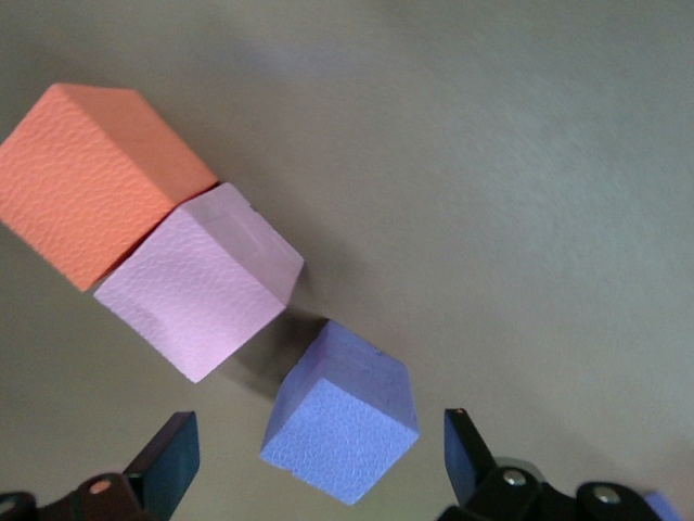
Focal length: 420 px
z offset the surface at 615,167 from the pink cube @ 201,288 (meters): 0.041
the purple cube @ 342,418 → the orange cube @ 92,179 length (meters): 0.147
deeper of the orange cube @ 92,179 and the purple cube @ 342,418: purple cube
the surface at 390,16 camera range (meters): 0.194
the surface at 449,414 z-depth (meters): 0.142
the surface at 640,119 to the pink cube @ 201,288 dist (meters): 0.224
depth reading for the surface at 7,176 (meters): 0.161
